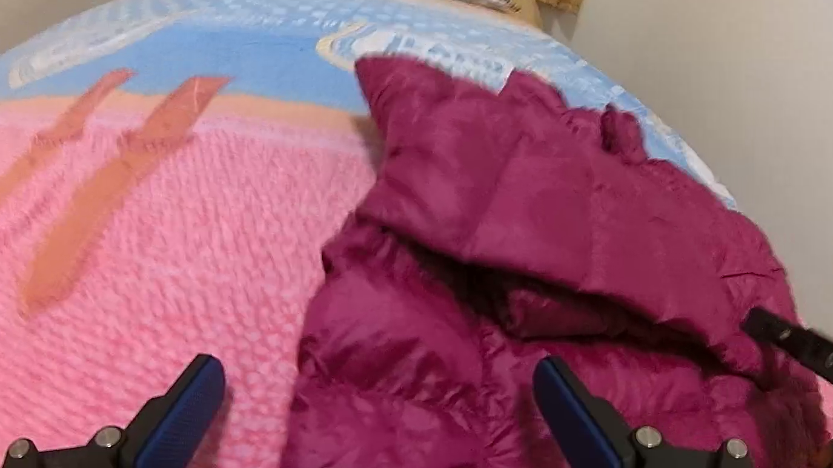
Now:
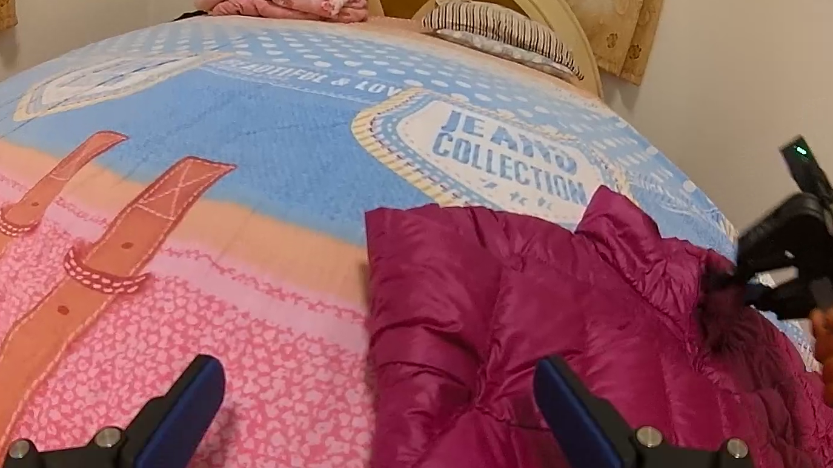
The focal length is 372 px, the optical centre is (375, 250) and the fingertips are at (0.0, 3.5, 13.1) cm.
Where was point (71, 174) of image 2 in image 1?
[97, 101]
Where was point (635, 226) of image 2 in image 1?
[542, 92]
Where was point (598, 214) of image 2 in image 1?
[512, 86]
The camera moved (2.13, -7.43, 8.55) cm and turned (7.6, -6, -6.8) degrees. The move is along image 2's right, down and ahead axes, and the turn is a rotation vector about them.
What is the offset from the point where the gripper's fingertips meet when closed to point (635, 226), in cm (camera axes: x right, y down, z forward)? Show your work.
In image 1: (542, 92)
Lens distortion: too large to triangulate
Depth by eye: about 22.4 cm
Right of the camera: about 19.1 cm
Down from the camera: about -1.8 cm
From the fingertips = (right, down, depth) - fingertips = (19.1, -1.8, 22.4) - (0.0, 3.5, 13.1) = (19.1, -5.3, 9.3) cm
Between the fingers? no
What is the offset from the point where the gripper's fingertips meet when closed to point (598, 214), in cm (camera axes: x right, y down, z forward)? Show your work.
In image 1: (512, 86)
Lens distortion: too large to triangulate
Depth by eye: about 23.9 cm
Right of the camera: about 16.6 cm
Down from the camera: about -2.7 cm
From the fingertips = (right, down, depth) - fingertips = (16.6, -2.7, 23.9) - (0.0, 3.5, 13.1) = (16.6, -6.2, 10.8) cm
Between the fingers? no
